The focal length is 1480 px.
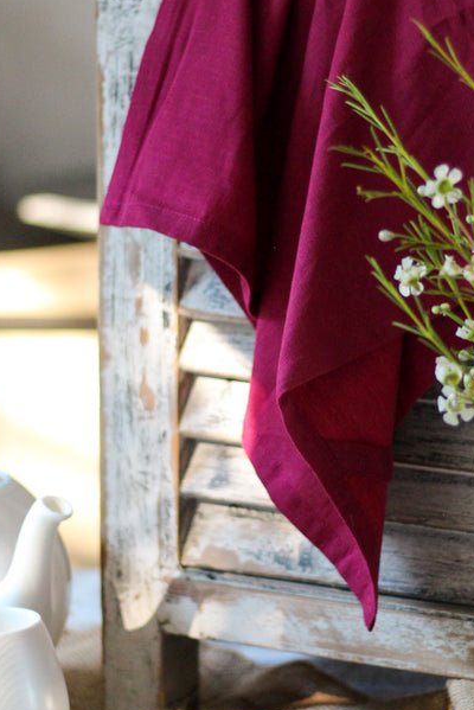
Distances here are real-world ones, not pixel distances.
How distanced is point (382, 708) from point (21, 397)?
1.25 m

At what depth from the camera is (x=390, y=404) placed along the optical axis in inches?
44.5

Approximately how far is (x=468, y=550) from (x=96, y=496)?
1.32m

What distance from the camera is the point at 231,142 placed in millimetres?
1136

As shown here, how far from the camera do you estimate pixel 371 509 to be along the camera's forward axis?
1.14 metres

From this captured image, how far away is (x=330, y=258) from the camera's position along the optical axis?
1.09 meters

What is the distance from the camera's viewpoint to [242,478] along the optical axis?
4.22ft

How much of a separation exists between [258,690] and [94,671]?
0.17m

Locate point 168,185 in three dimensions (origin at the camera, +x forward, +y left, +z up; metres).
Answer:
(1.16, 0.05, 0.13)

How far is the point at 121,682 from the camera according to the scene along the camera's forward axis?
136cm

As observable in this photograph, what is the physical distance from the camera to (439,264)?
1053mm

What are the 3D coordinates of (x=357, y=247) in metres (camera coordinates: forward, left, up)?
(1.10, -0.09, 0.08)

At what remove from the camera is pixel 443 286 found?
107cm

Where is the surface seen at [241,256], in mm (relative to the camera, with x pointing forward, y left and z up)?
(1137, -3, 75)

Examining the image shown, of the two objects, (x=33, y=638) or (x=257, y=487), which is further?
(x=257, y=487)

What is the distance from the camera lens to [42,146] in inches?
115

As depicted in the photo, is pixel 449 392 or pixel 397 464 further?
pixel 397 464

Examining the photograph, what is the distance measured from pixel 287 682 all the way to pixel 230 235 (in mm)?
496

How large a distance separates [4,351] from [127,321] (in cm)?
119

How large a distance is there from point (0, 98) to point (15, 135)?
0.25ft
